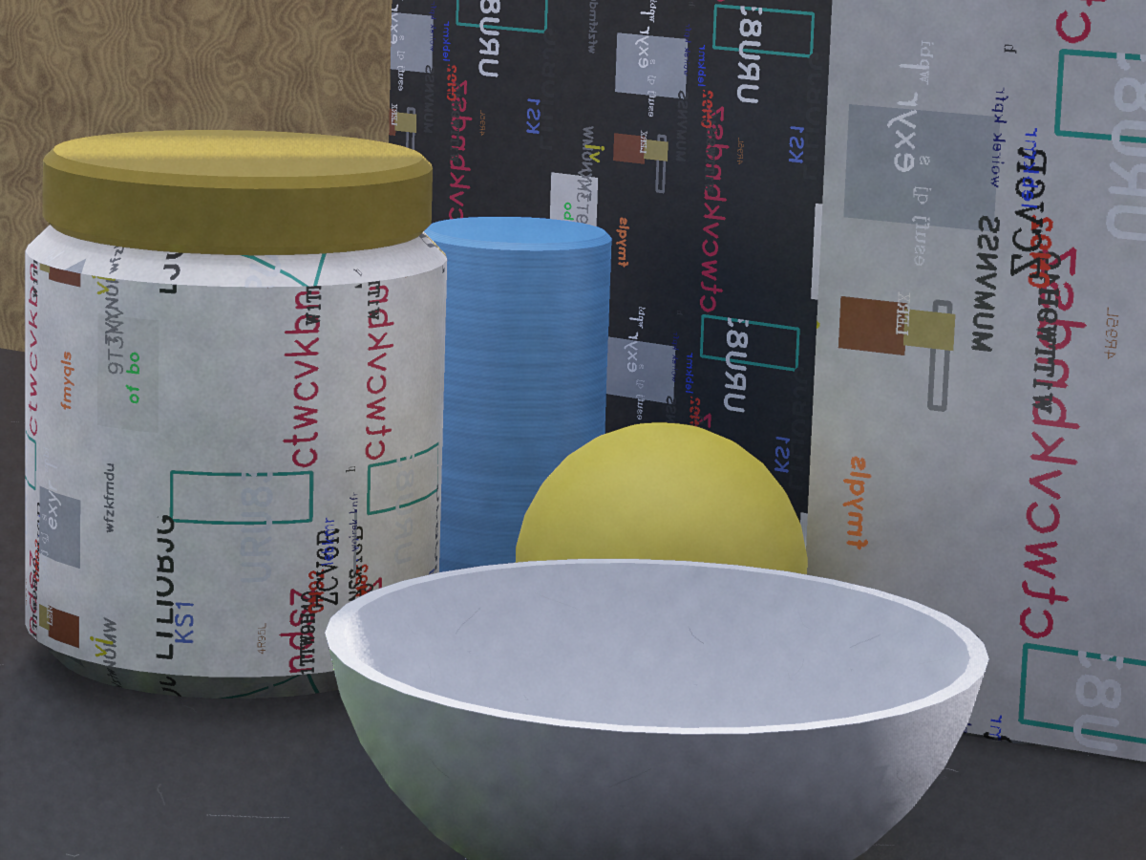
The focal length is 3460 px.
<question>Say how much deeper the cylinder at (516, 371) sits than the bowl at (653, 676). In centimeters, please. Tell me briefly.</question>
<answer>11.9 cm behind.</answer>
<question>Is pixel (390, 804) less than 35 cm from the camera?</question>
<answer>No.</answer>
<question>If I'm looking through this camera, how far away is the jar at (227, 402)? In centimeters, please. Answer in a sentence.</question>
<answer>It's roughly 65.1 cm from the lens.</answer>
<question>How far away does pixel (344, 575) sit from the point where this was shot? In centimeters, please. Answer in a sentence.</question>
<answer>I'd estimate 66.6 cm.</answer>
